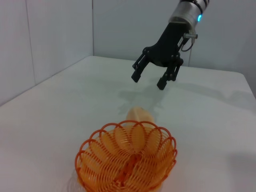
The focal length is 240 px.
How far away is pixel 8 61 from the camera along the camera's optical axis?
21.54 inches

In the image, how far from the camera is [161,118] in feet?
1.788

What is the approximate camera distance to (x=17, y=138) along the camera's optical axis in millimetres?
445

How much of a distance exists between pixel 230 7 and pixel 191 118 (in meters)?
0.463

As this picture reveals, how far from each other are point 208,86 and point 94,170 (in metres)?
0.502

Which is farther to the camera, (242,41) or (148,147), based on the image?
(242,41)

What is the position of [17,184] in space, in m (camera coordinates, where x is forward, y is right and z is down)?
(0.344, -0.151, 0.123)

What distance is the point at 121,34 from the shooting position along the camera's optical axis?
0.904 m

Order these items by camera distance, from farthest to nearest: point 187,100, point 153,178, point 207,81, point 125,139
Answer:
point 207,81, point 187,100, point 125,139, point 153,178

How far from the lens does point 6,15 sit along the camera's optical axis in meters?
0.516

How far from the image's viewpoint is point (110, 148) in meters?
0.398

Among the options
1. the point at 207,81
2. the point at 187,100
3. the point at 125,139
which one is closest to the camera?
the point at 125,139

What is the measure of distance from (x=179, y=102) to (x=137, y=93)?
4.50 inches

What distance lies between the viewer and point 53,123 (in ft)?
1.633

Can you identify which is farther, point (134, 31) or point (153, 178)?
point (134, 31)

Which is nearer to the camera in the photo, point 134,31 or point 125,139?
point 125,139

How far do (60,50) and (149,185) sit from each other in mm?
534

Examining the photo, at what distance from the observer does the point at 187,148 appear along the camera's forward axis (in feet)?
1.465

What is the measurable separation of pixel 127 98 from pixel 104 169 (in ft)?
0.938

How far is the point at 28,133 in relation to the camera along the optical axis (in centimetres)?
46.0

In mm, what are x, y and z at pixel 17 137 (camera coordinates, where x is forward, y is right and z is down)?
(446, -195, 74)

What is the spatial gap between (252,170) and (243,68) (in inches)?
21.93

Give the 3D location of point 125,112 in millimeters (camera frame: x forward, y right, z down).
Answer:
(556, -1, 36)
